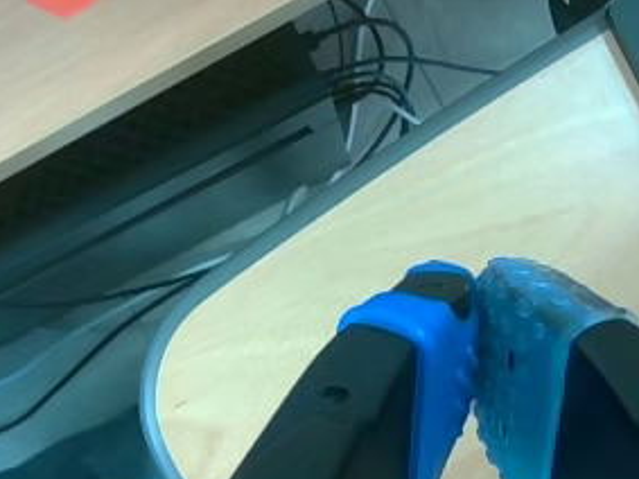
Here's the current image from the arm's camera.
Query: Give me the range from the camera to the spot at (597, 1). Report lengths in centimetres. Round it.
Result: About 45 cm
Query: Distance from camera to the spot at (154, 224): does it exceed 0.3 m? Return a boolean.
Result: True
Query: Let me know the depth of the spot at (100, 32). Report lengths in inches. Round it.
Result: About 15 in
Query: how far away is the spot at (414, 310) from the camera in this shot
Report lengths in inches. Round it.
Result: About 4 in
